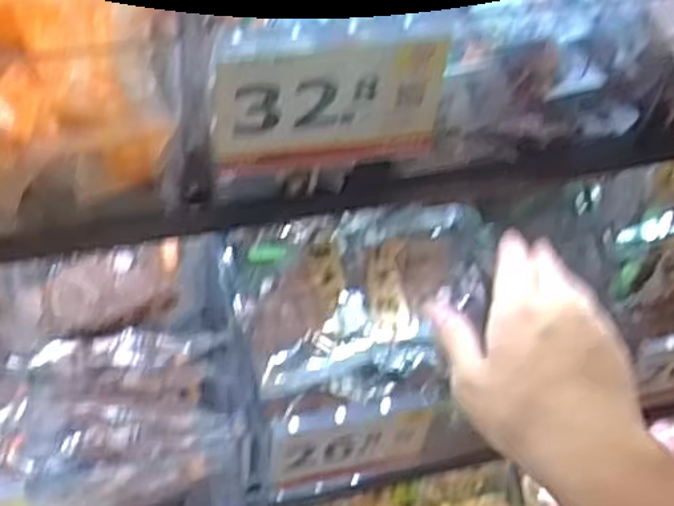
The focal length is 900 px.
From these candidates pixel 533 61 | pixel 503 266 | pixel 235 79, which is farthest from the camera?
pixel 503 266

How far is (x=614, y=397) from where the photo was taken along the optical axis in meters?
0.414

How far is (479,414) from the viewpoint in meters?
0.438

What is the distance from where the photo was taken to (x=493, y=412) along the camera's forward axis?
0.431m

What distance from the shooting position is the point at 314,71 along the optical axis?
1.114 feet

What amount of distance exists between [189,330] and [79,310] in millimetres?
88

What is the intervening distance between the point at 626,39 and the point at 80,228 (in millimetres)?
255

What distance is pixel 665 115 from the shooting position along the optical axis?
1.416 feet

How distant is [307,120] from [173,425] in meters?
0.229

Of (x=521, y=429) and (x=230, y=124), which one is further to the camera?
(x=521, y=429)

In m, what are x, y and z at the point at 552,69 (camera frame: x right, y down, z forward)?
(0.092, -0.078, 0.380)

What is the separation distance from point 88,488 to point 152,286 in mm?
114

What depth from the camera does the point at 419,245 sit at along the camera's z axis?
0.588m

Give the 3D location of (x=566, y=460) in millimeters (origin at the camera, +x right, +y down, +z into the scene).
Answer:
(103, 92, 398)

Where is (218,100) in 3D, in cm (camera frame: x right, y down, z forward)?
(-4.4, -5.7, 33.6)

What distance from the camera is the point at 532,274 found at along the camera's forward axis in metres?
0.496

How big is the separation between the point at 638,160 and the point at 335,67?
194 mm

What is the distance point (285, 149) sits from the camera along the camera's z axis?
0.364 meters

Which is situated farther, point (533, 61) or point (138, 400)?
point (138, 400)

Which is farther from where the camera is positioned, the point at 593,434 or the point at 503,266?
the point at 503,266

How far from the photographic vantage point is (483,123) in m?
0.390

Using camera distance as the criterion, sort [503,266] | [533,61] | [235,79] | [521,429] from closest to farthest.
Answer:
[235,79]
[533,61]
[521,429]
[503,266]

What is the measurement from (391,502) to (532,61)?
1.545 feet
